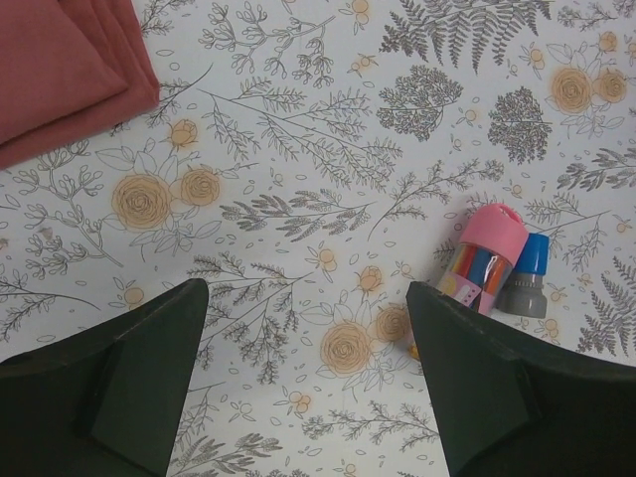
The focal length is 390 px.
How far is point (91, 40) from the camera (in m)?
0.246
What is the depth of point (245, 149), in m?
0.282
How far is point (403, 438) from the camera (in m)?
0.303
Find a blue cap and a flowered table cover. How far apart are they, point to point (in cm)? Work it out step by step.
Blue cap: pixel (533, 258), depth ≈ 29.4 cm
Flowered table cover: pixel (310, 168), depth ≈ 29.1 cm
Offset across the image ≈ 18.2 cm
Depth offset = 29.4 - 29.1 = 0.3 cm
Total distance = sqrt(offset across the image^2 + depth offset^2) = sqrt(18.2^2 + 0.3^2) = 18.2 cm
